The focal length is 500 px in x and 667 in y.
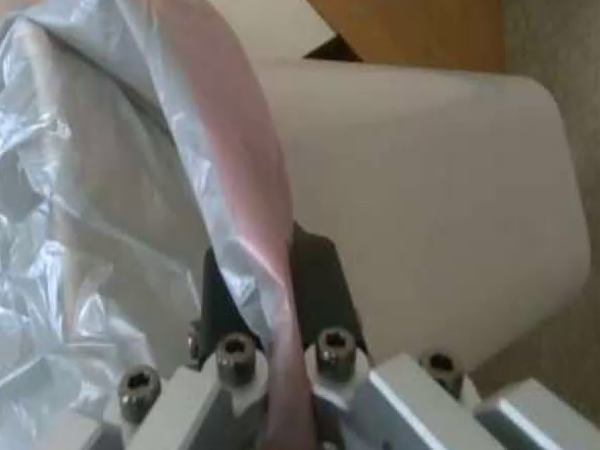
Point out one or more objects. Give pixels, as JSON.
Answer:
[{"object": "trash can", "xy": [430, 188]}, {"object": "pink band", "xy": [246, 217]}]

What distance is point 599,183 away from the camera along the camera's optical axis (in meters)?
0.519

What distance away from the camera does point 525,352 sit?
0.526 metres

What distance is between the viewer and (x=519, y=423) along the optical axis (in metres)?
0.080

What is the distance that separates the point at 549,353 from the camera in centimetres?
50.7

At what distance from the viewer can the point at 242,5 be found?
1.221 ft

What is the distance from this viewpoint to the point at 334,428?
96mm

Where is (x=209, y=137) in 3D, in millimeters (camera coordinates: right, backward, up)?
(-22, -116, 16)

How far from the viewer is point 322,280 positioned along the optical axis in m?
0.115

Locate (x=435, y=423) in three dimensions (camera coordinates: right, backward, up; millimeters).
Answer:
(19, -77, -21)

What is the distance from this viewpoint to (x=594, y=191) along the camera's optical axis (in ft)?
1.704

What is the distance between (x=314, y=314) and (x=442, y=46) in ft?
1.432
